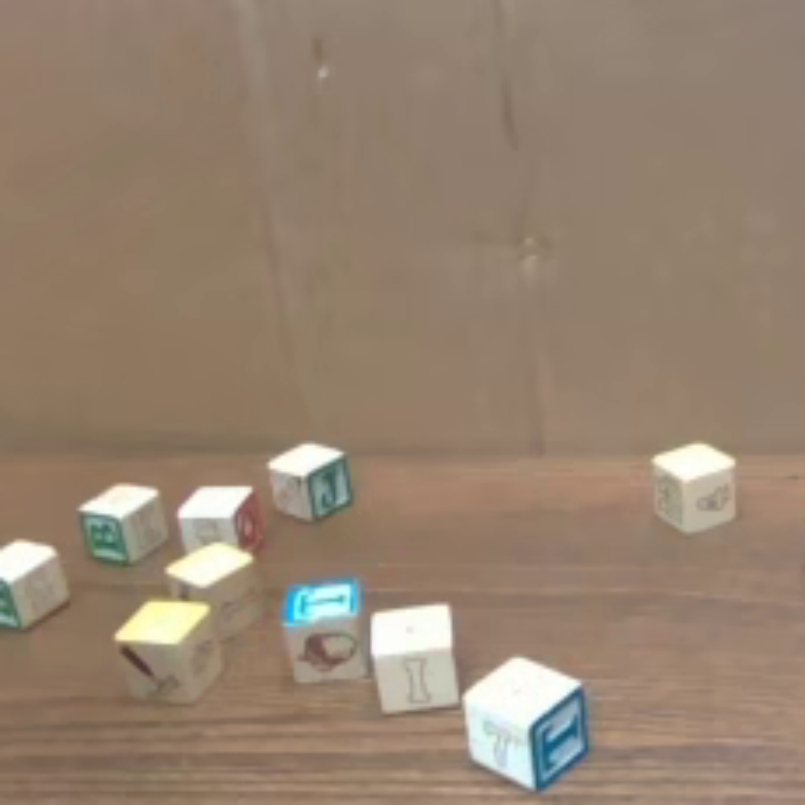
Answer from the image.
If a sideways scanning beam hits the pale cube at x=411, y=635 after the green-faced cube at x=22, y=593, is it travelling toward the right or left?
Right.

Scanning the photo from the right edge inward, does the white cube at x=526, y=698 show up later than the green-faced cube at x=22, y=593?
No.

